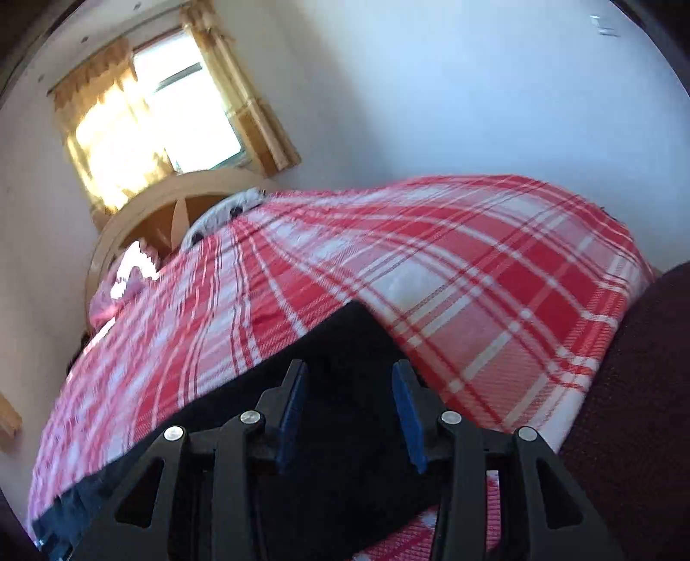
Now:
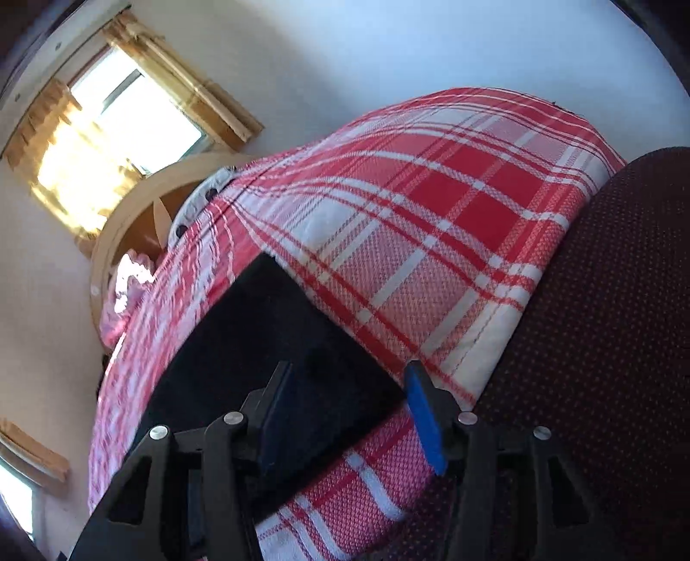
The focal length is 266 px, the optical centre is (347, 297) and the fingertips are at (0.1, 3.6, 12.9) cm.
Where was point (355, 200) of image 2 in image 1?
[444, 271]
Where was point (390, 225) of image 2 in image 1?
[480, 304]
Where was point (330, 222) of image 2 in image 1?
[420, 286]
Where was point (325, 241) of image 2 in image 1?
[416, 304]
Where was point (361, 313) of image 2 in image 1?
[452, 383]
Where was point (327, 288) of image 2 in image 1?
[418, 352]
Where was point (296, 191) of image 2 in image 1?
[362, 240]
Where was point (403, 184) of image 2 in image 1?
[490, 266]
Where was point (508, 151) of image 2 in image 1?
[573, 253]
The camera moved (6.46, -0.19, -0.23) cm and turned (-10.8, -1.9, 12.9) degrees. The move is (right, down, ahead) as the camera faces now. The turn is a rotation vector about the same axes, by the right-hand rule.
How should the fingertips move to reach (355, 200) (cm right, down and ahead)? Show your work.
Same point in image 1: (444, 271)
Lens distortion: small
Without the rotation = (444, 271) rotated by (10.8, 1.9, -12.9) degrees = (444, 195)
Disparity in x = 444 - 355 = 89 px
Pixels from centre = 444 - 347 = 97 px
Depth = (focal length × move right - pixels from centre × move ahead) / disparity = (266 × 6.46 - 97 × (-0.23)) / 89 = (1718.36 - (-22.31)) / 89 = 1740.67 / 89 = 19.6 cm
Right of the camera ≈ 0.6 cm
Down from the camera ≈ -7.4 cm
Offset = (right, down, depth) - fingertips = (0.6, -7.4, 19.6) - (0.1, 3.6, 12.9) = (0.5, -11.0, 6.7) cm
Is that point where the fingertips would close? no
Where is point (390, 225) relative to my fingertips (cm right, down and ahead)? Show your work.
Same point in image 1: (480, 304)
Lens distortion: too large to triangulate
Estimated depth ≈ 16.0 cm
Right of the camera = (x - centre x) × depth / focal length = (390 - 347) × 16.0 / 266 = 2.6 cm
Down from the camera = (y - centre y) × depth / focal length = (225 - 297) × 16.0 / 266 = -4.3 cm
Offset = (right, down, depth) - fingertips = (2.6, -4.3, 16.0) - (0.1, 3.6, 12.9) = (2.5, -7.9, 3.1) cm
Is that point where the fingertips would close? no
